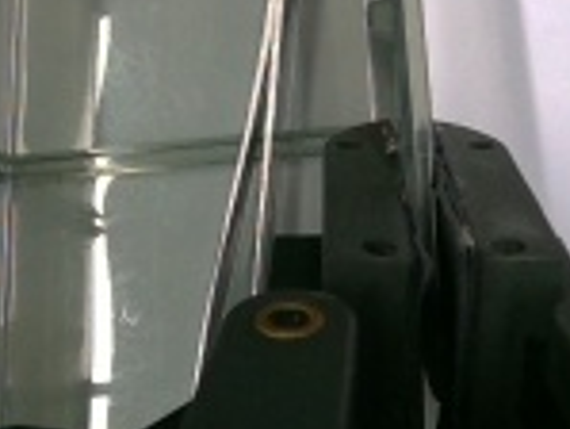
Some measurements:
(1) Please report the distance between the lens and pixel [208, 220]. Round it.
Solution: ~13 cm
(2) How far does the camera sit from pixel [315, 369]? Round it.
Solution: ~6 cm
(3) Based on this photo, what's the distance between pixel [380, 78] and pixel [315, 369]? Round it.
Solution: ~7 cm
